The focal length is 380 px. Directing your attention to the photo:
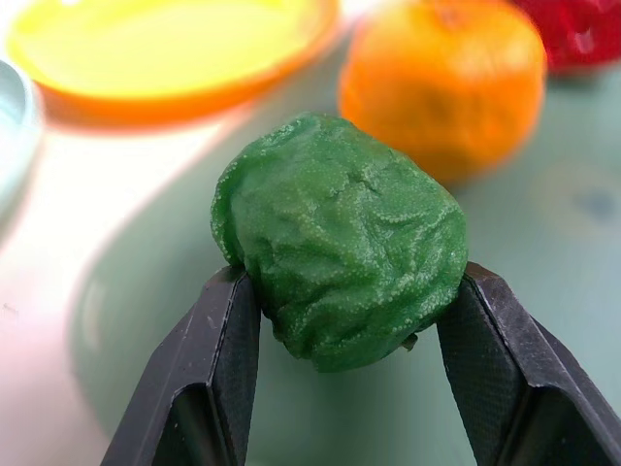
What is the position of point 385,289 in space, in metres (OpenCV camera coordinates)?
(0.014, 0.010, 0.073)

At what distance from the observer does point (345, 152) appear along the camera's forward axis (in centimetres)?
8.7

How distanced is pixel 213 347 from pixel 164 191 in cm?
11.5

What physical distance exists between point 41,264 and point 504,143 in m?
0.176

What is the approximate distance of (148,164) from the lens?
17.6 cm

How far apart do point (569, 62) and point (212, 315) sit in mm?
208

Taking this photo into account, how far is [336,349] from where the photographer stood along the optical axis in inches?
3.02

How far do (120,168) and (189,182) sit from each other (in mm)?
36

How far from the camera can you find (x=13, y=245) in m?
0.149

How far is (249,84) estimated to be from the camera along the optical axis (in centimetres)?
19.8

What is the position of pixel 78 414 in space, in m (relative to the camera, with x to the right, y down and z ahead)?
(-0.068, 0.052, 0.110)

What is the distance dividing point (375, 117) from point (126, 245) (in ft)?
0.342

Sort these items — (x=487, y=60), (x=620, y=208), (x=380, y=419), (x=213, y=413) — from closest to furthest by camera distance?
(x=213, y=413) < (x=380, y=419) < (x=487, y=60) < (x=620, y=208)

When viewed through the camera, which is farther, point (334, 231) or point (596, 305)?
point (596, 305)

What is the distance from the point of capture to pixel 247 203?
8.7 cm

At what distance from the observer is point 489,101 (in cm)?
12.2

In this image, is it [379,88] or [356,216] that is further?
[379,88]

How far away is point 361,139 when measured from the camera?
93mm

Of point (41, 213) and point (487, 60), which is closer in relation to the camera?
point (487, 60)

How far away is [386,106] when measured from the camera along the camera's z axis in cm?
12.7

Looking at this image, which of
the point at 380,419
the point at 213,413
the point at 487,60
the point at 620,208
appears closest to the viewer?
the point at 213,413

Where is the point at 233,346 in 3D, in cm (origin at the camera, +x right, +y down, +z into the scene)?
(-1.5, 2.1, 7.2)
